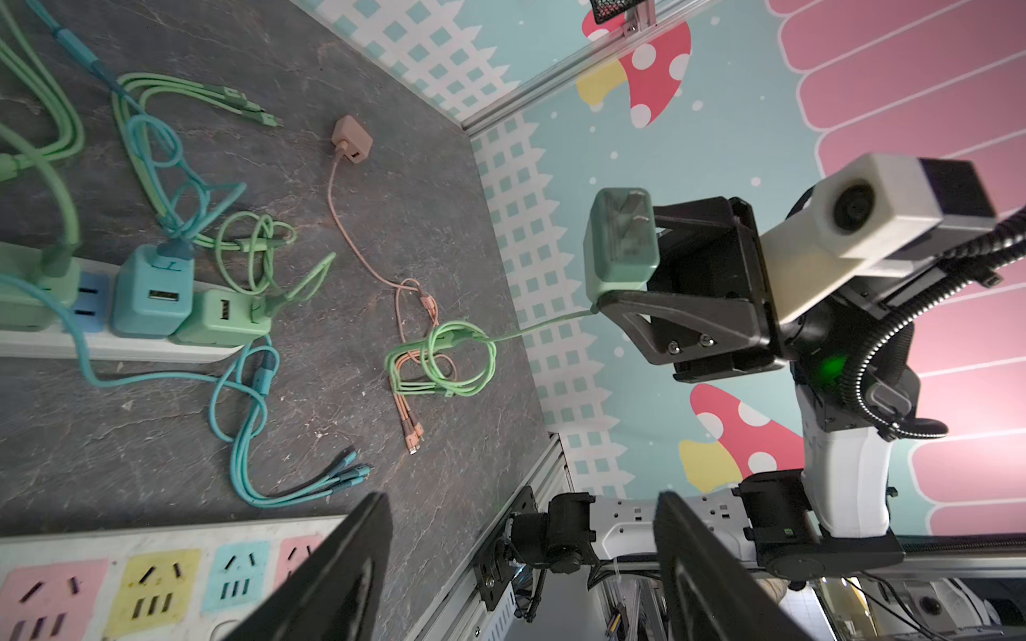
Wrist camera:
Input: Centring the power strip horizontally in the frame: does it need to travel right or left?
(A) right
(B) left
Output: A
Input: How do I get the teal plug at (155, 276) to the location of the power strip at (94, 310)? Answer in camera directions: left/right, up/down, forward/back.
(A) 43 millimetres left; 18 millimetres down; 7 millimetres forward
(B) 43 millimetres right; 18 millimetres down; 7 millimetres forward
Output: A
